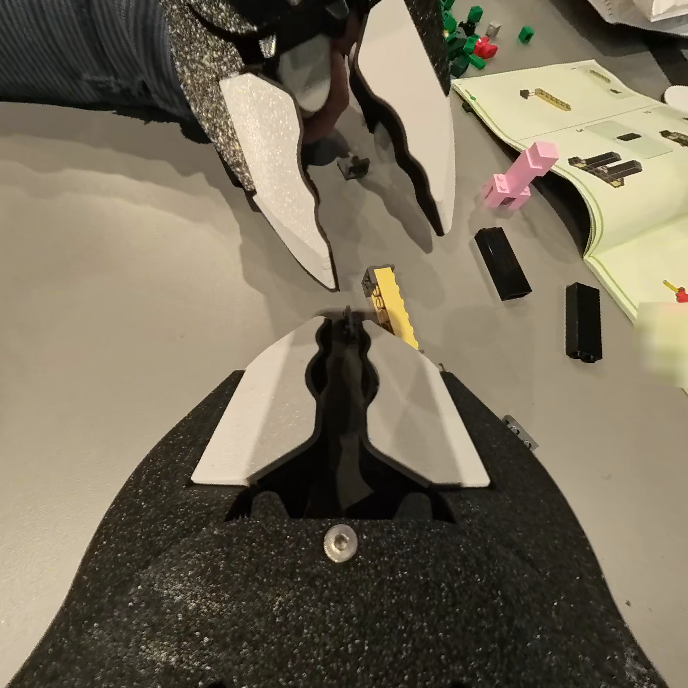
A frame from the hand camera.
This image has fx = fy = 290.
Q: what is distance of pixel (63, 491) to the camera
A: 4.7 inches
Q: How far off is pixel (211, 632) from whoever took this picture?
A: 1.6 inches
Q: How far is pixel (87, 44) from pixel (380, 405)?
A: 9.7 inches
Q: How do pixel (87, 44) and pixel (620, 72) compare, which is closer to the camera?
A: pixel (87, 44)
Q: Find the depth of pixel (310, 7).
A: 4.2 inches
Q: How far does pixel (380, 405) lie from the point of view of this shot?
A: 3.2 inches
